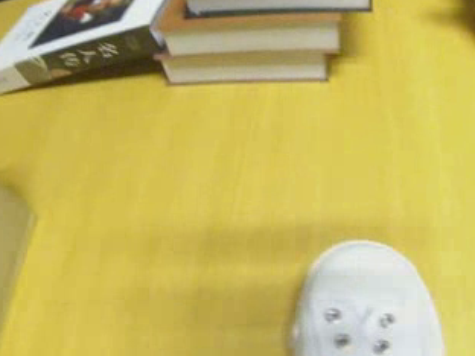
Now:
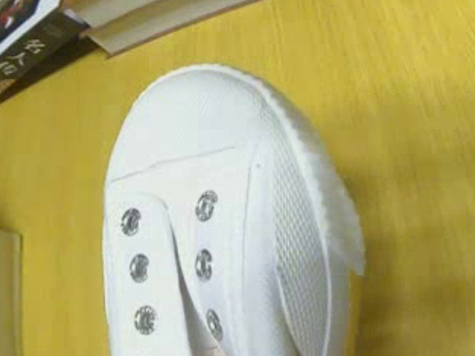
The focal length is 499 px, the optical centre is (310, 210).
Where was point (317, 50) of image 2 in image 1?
[360, 139]
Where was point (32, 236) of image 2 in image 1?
[47, 221]
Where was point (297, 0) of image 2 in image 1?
[352, 92]
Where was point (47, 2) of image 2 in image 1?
[137, 16]
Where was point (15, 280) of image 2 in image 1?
[14, 256]
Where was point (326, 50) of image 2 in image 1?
[368, 142]
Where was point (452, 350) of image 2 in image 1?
out of view
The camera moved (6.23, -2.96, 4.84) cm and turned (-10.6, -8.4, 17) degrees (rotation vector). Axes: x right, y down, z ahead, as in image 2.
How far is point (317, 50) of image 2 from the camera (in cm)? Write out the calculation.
Same point in image 1: (360, 139)
Lens distortion: too large to triangulate
Depth ≈ 33.7 cm
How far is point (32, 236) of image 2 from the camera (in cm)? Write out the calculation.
Same point in image 1: (47, 221)
Lens distortion: too large to triangulate
Depth ≈ 37.8 cm
